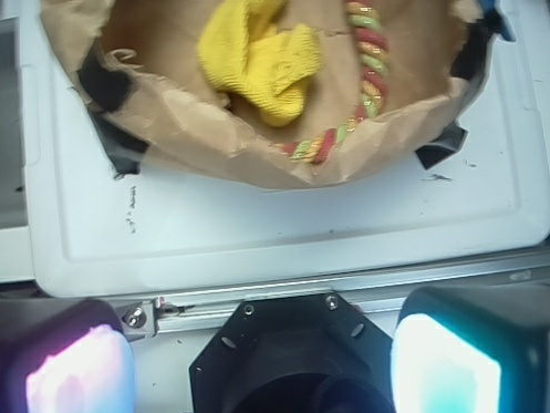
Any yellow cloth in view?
Yes
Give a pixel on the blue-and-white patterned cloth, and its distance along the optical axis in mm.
Not in frame
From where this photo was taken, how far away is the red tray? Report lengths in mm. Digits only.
Not in view
